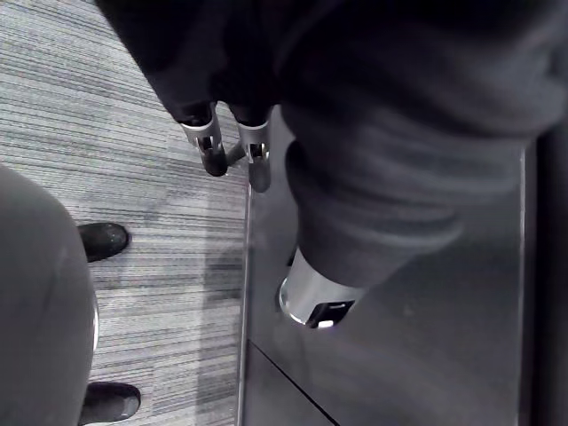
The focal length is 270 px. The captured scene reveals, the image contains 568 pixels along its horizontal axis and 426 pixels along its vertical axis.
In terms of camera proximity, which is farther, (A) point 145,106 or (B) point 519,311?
(A) point 145,106

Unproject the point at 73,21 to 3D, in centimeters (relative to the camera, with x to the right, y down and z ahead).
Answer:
(-39.7, -36.8, 49.0)

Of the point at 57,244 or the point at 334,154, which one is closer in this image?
the point at 334,154

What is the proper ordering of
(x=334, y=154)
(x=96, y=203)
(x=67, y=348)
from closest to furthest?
(x=334, y=154) → (x=67, y=348) → (x=96, y=203)

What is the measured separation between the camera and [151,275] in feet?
1.817

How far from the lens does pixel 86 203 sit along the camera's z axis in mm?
500

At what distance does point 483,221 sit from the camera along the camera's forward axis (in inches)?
5.08

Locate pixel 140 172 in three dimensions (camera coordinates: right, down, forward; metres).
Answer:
(-0.300, -0.101, 0.544)

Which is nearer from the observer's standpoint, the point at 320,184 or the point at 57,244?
the point at 320,184

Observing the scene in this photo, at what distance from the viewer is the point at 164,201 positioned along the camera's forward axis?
22.28 inches

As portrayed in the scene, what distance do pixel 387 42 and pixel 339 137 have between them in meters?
0.019

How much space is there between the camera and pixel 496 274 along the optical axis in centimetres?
12.3

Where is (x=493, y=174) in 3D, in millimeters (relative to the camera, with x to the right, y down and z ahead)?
(48, -11, 64)

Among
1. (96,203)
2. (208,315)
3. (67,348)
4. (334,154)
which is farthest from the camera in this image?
(208,315)

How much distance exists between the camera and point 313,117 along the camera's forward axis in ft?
0.206

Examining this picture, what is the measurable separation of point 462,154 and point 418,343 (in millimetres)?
132

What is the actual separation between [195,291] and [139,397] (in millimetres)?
222

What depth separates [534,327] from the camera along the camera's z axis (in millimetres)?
111

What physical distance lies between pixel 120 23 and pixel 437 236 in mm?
104

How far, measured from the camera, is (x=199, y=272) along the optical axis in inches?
23.66

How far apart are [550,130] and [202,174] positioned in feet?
1.919

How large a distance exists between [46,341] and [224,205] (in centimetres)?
54.1

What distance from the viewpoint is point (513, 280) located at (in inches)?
4.63
